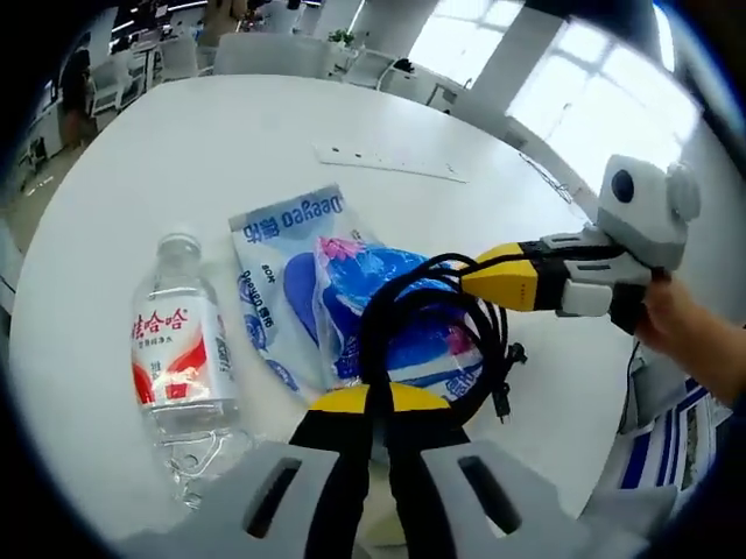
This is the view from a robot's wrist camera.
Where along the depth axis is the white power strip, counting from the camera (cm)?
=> 31 cm
